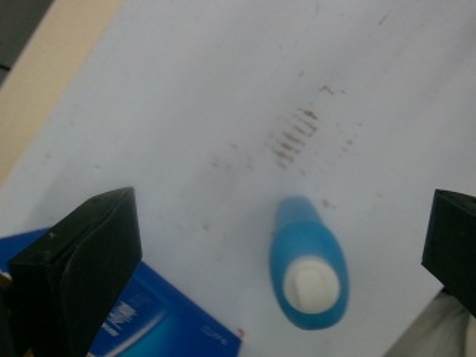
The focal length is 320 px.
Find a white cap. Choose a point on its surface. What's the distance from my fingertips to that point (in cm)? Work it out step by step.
Where the fingertips would meet: pixel (276, 200), depth ≈ 11.4 cm
White cap: pixel (310, 278), depth ≈ 19.6 cm
Forward = object depth - fingertip depth = 19.6 - 11.4 = 8.2 cm
Right of the fingertips ≈ 2.8 cm
Down from the fingertips ≈ 5.3 cm
Distance = √(forward² + right² + down²) = √(8.2² + 2.8² + 5.3²) = 10.2 cm
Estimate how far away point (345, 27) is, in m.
0.360
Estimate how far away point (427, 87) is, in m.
0.354
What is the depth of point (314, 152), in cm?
37.1
